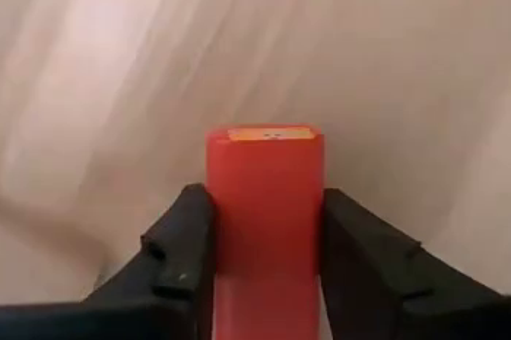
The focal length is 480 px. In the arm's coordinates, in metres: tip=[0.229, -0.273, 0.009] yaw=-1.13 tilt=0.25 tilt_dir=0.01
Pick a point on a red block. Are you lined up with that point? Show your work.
Red block: at (263, 181)
Going straight down, the gripper lands at: (263, 215)
Offset right in the image ≈ -0.003 m
Offset up in the image ≈ 0.012 m
Image right, in the arm's axes = (cos(yaw), sin(yaw)) = (cos(-1.13), sin(-1.13)) = (0.427, -0.904)
Image up, in the arm's axes = (-sin(yaw), cos(yaw)) = (0.904, 0.427)
Move = offset right × image right + offset up × image up = -0.003 × (0.427, -0.904) + 0.012 × (0.904, 0.427) = (0.010, 0.008) m
Target = tip + move = (0.229, -0.273) + (0.010, 0.008) = (0.239, -0.265) m
Length of the move = √(0.010² + 0.008²) = 0.013 m
Lined up (within 0.02 m)? 0.013 < 0.02, so yes
